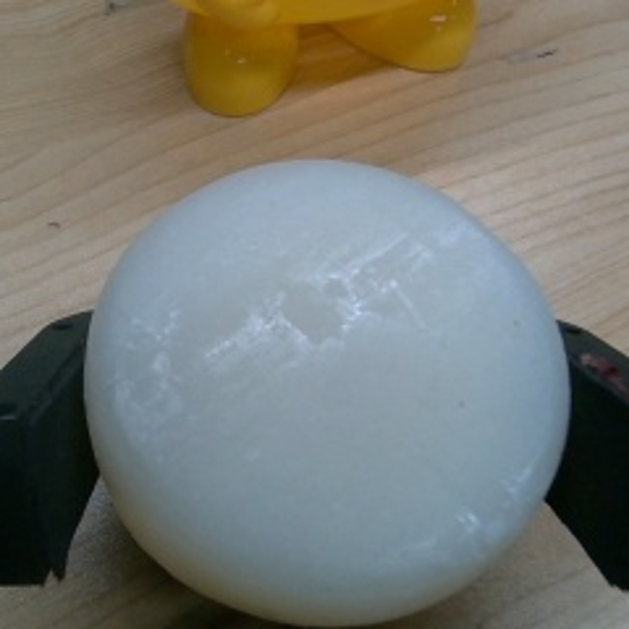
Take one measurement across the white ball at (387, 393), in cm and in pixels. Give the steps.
True size ≈ 6.1 cm
Edge pixels: (87, 393), (567, 393)
Apparent size = 567 - 87 = 480 px
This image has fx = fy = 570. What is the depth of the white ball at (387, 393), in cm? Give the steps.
Depth = focal length × true size / apparent size = 570 × 6.1 / 480 = 7.2 cm
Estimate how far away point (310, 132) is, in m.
0.157
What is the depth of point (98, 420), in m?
0.070
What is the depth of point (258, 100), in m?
0.158
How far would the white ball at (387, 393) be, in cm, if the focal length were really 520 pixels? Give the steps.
Depth = focal length × true size / apparent size = 520 × 6.1 / 480 = 6.6 cm
